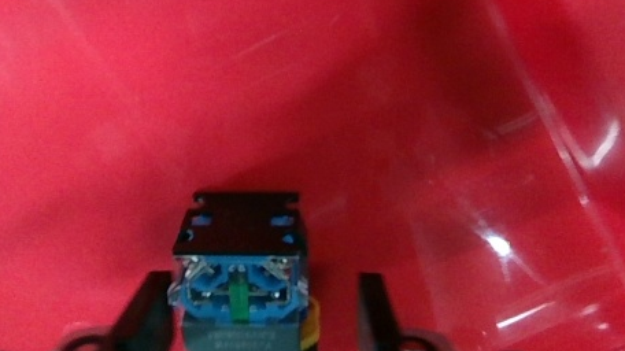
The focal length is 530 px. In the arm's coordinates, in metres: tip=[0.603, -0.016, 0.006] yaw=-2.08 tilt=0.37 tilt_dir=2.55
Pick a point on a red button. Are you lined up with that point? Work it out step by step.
Red button: at (240, 276)
Going straight down, the gripper lands at: (264, 298)
Gap right in the picture ≈ -0.003 m
Gap up in the picture ≈ 0.027 m
Picture right, in the arm's axes = (cos(yaw), sin(yaw)) = (cos(-2.08), sin(-2.08)) = (-0.487, -0.873)
Picture up, in the arm's axes = (-sin(yaw), cos(yaw)) = (0.873, -0.487)
Move = gap right * picture right + gap up * picture up = -0.003 * (-0.487, -0.873) + 0.027 * (0.873, -0.487) = (0.025, -0.011) m
Target = tip + move = (0.603, -0.016) + (0.025, -0.011) = (0.628, -0.027) m
Length of the move = sqrt(0.025^2 + (-0.011)^2) = 0.027 m
Lined up (within 0.02 m)? 0.027 >= 0.02, so no
